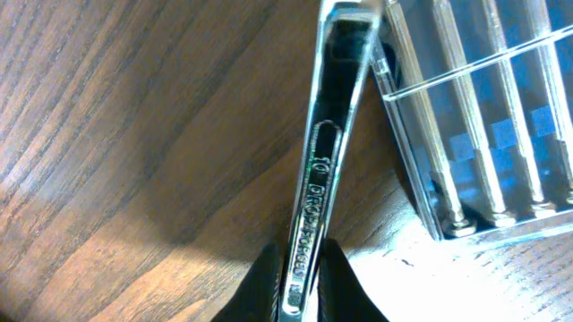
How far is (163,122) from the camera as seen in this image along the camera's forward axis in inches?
3.86

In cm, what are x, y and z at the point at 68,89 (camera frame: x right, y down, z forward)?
(-7.5, -2.5, 10.1)

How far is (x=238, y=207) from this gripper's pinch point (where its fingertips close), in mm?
25

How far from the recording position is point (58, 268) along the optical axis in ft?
0.39

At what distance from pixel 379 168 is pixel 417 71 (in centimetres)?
3.0

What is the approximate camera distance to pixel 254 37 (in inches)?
3.43

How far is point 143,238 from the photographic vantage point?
110mm

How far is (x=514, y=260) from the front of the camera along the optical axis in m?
0.09

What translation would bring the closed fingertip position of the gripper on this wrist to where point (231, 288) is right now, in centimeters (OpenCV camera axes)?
(-1.9, 1.4, 1.4)

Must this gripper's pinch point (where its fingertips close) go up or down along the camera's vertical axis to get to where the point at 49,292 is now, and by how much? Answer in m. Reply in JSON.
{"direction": "down", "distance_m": 0.023}

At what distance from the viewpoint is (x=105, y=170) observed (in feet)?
0.35

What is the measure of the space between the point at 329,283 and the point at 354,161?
1.53 inches

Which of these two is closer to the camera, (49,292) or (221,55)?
(221,55)

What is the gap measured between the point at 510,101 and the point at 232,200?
0.09m

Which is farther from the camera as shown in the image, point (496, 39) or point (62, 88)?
point (62, 88)

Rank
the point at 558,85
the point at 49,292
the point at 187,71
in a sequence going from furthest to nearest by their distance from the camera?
the point at 49,292
the point at 187,71
the point at 558,85

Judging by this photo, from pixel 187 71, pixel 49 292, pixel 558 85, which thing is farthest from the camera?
pixel 49 292

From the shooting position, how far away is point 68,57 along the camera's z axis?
98 mm

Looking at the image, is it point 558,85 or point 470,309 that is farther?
point 470,309

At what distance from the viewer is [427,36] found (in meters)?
0.07

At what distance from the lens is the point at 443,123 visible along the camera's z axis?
0.08 m

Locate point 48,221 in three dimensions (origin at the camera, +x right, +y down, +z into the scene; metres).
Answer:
(-0.094, 0.025, 0.115)

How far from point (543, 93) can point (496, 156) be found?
0.02 meters

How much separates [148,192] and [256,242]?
0.04 meters

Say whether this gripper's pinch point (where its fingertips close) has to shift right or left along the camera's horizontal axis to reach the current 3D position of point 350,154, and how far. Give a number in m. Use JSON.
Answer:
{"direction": "right", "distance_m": 0.021}

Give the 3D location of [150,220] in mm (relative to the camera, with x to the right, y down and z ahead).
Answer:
(-49, 23, 107)
